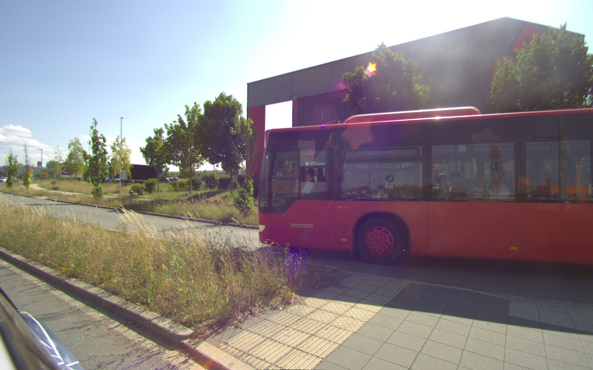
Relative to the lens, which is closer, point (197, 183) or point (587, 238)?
point (587, 238)

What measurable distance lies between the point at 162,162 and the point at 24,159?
18.6m

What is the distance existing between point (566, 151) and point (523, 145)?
0.97 m

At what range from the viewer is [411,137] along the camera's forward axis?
19.2 feet

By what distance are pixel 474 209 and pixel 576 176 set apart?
170 cm

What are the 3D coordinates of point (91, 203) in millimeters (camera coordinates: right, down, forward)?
(-13926, 1285, 21408)

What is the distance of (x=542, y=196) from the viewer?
17.1 feet

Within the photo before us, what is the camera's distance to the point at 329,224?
618 cm

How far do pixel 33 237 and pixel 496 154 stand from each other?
10.6 metres

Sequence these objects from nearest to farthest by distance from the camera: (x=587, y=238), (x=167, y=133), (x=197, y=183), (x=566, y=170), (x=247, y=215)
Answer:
(x=587, y=238) → (x=566, y=170) → (x=247, y=215) → (x=167, y=133) → (x=197, y=183)

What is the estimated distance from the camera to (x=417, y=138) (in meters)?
5.78

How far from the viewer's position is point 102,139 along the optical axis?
2309 cm

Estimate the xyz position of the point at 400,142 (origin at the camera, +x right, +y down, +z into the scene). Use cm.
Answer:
(208, -78, 592)

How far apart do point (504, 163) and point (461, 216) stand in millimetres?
2918

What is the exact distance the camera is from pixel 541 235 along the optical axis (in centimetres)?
516

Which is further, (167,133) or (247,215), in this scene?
(167,133)

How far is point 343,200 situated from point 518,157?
399 cm

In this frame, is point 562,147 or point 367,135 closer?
point 367,135

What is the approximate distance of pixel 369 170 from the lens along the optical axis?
19.8 ft

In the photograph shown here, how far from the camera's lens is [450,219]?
554 cm

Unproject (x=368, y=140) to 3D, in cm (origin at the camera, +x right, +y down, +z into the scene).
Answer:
(151, -84, 603)

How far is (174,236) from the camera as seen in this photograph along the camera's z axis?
9.50 m

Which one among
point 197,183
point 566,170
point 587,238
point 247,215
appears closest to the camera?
point 587,238
